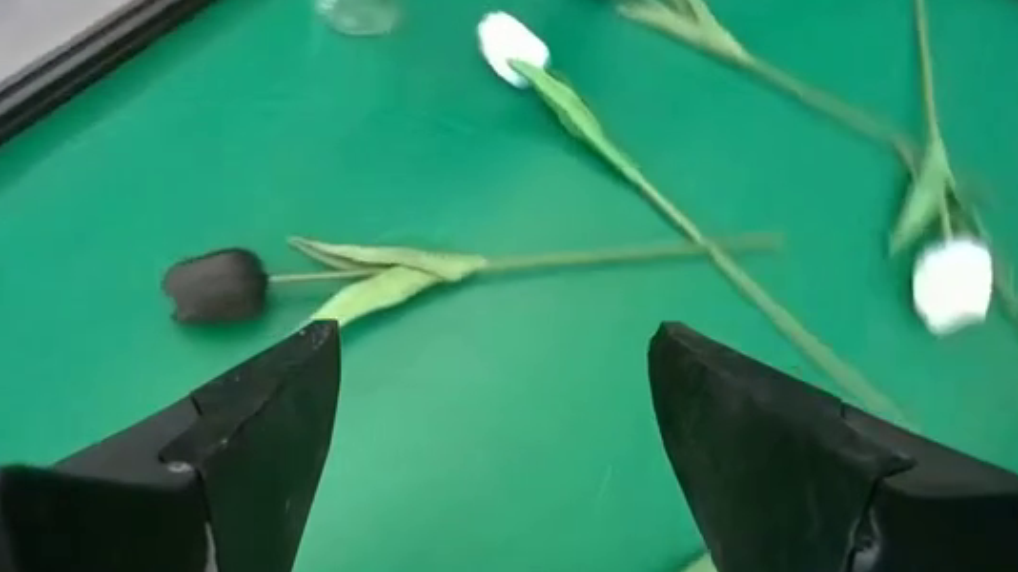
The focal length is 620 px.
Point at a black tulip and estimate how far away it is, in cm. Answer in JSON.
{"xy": [218, 283], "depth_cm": 29.3}
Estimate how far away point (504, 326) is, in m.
0.330
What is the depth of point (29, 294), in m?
0.309
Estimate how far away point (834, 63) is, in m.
0.470
